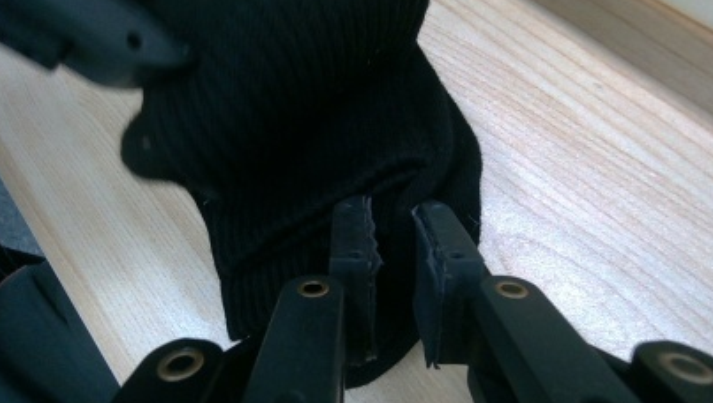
Is pixel (227, 368) or is pixel (689, 62) the farther one from the camera?
Pixel (689, 62).
Where along the depth axis is pixel (591, 244), counting from the camera in inches?
4.5 inches.
dist pixel (646, 202) to pixel (32, 292) in inches?
12.3 inches.
Need to know the nearer one: pixel (32, 292) or pixel (299, 156).
Pixel (299, 156).
How far away does pixel (646, 202) sit from the point where this was shot in inches?
4.5 inches.
What depth does the camera see pixel (549, 55) at in inches?
5.1 inches.
